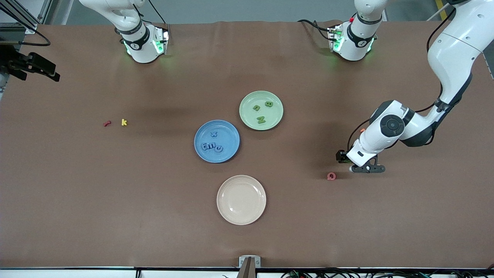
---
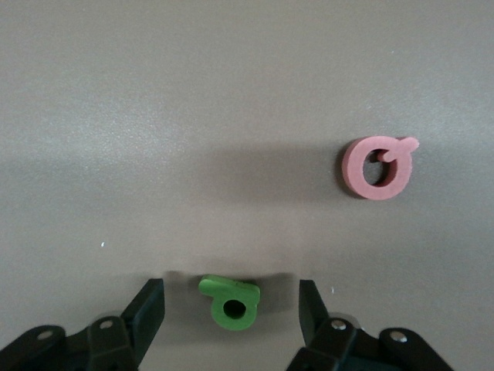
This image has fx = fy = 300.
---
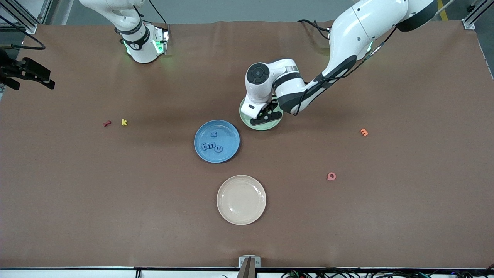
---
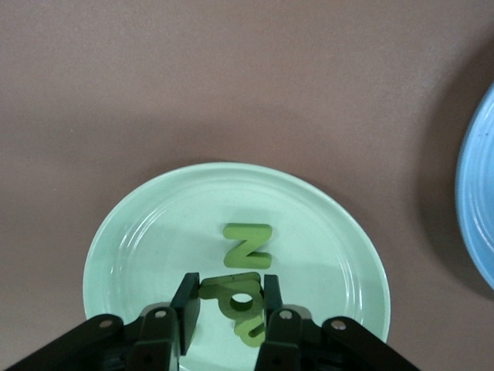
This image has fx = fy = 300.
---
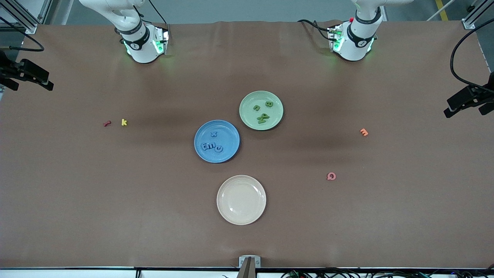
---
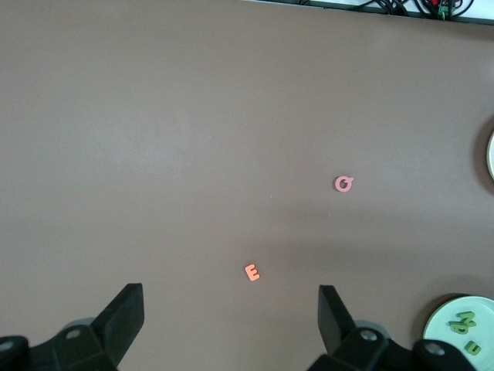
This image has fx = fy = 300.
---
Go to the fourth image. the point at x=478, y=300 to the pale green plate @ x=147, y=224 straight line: 22.8 cm
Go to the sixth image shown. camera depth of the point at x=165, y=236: 61.8 cm
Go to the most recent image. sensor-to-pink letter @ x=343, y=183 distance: 61.8 cm
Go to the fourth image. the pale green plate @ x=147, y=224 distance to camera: 20.1 cm
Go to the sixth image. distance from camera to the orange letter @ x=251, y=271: 62.1 cm
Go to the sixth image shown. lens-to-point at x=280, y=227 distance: 62.2 cm
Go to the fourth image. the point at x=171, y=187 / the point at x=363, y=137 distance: 12.2 cm
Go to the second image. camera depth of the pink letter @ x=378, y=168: 15.5 cm
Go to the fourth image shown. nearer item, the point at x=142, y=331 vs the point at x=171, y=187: The point at x=142, y=331
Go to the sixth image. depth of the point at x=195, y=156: 61.2 cm
